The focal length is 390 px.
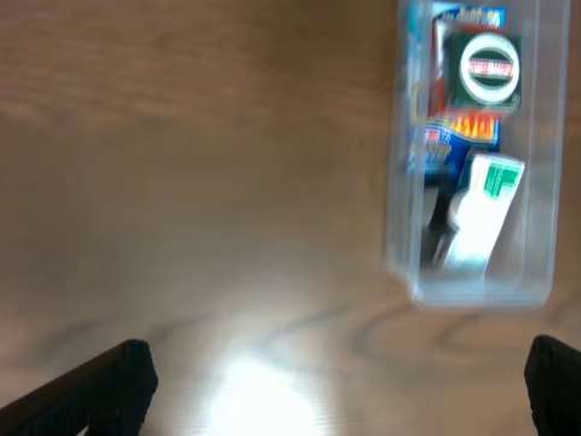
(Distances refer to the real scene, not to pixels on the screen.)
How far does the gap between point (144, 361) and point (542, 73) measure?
390mm

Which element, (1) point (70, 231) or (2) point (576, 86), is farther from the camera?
(2) point (576, 86)

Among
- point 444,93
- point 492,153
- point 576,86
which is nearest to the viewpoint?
point 444,93

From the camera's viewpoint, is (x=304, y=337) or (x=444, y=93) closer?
(x=444, y=93)

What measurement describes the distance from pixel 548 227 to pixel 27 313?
477mm

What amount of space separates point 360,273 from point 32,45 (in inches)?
14.63

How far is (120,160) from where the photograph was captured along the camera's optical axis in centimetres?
38.4

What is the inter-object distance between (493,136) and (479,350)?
23.5cm

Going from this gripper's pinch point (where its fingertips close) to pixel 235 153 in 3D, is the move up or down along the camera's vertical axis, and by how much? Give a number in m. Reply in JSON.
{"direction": "up", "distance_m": 0.097}

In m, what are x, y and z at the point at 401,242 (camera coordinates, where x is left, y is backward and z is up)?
(-0.117, -0.407, -0.026)

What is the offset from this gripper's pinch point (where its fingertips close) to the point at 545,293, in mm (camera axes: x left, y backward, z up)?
(-210, -222, -31)

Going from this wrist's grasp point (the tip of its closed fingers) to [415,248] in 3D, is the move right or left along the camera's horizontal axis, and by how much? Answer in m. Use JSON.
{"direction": "right", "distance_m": 0.110}

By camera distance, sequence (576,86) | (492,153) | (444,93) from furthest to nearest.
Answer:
(576,86), (492,153), (444,93)

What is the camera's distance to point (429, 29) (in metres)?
0.361

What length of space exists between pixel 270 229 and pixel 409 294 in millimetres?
163

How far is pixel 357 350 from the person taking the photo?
40.7 cm

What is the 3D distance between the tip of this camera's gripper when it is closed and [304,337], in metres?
0.320

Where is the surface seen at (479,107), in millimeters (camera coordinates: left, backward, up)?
(-161, -320, 95)

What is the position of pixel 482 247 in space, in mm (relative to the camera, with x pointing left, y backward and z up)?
(-193, -377, -30)

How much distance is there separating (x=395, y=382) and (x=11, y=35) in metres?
0.495

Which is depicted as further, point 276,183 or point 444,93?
point 276,183

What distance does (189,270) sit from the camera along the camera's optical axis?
15.42 inches

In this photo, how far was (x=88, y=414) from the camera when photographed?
0.077 metres

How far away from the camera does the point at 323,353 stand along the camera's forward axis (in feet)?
1.326

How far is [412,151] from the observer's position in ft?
1.231

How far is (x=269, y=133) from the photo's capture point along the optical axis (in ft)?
1.293

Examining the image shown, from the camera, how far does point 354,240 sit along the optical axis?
40.3cm
